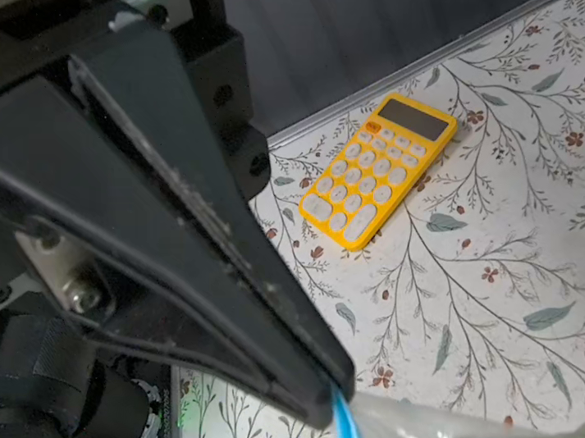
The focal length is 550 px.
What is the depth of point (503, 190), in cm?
43.3
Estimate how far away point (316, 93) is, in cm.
63.1
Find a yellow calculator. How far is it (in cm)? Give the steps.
Location: (355, 194)
Endpoints: (324, 233), (429, 106)
Size in the image = sqrt((429 - 324)**2 + (233 - 106)**2) = 165 px
True size ~ 13.9 cm
Depth = focal length * true size / size in the image = 550 * 13.9 / 165 = 46.3 cm
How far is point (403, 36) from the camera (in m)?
0.607
